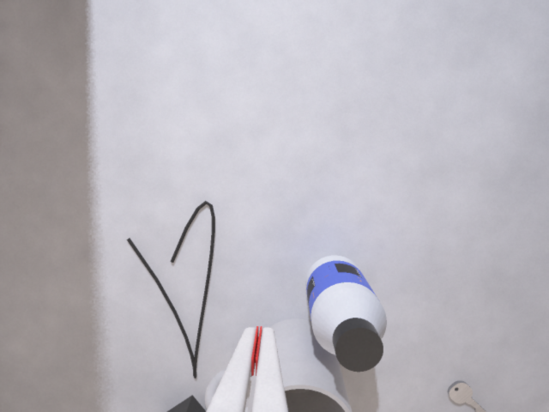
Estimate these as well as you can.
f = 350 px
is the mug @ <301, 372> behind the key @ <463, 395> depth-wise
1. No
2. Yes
1

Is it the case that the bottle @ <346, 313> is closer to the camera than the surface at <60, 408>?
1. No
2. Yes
2

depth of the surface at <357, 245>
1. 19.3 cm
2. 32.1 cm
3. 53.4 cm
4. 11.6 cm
2

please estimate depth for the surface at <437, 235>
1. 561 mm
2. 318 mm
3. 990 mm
2

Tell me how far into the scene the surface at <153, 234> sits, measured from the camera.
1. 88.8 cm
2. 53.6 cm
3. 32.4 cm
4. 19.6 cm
3

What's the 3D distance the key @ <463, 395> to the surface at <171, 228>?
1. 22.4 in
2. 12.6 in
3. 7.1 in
2

